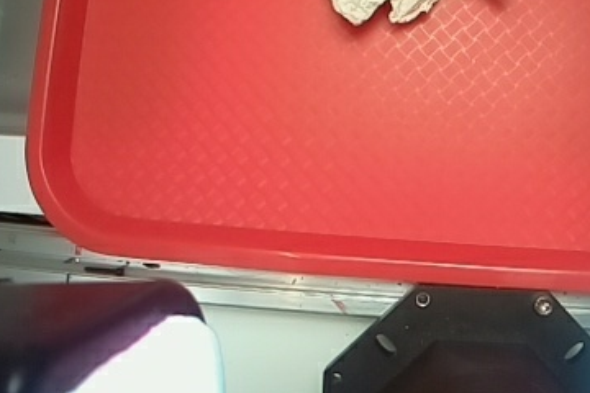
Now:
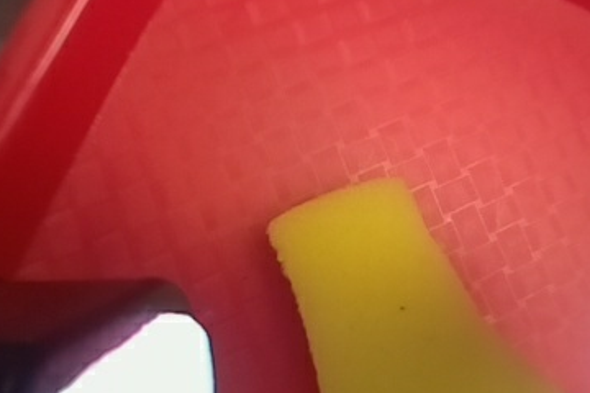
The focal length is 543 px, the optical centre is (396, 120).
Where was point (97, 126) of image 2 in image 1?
out of view
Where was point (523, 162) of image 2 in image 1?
out of view
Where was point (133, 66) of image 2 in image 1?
out of view
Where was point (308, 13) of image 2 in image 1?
out of view
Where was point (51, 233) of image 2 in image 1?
out of view
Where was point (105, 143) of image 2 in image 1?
out of view
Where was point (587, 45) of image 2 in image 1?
out of view
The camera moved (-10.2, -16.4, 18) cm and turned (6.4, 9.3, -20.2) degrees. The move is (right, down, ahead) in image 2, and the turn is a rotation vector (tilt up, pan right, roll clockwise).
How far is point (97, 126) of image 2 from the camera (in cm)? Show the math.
Match in image 1: out of view, so can't triangulate
Estimated depth ~ 11.3 cm
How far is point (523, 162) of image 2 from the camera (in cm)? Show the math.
Match in image 1: out of view, so can't triangulate
Estimated depth ~ 12.8 cm
